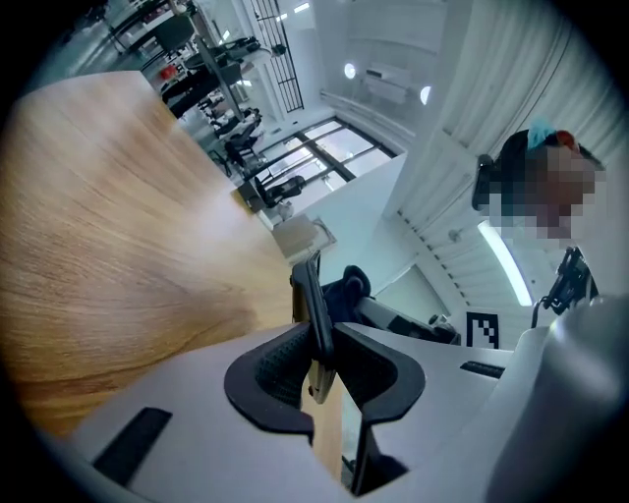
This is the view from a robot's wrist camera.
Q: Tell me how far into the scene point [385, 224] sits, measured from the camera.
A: 2.972 meters, roughly.
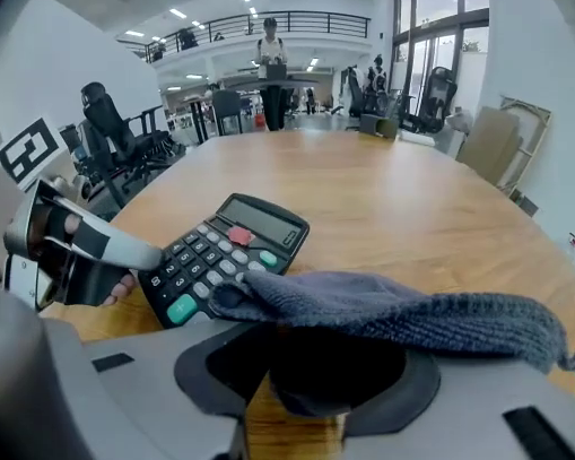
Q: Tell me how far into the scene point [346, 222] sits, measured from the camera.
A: 0.220 meters, roughly.
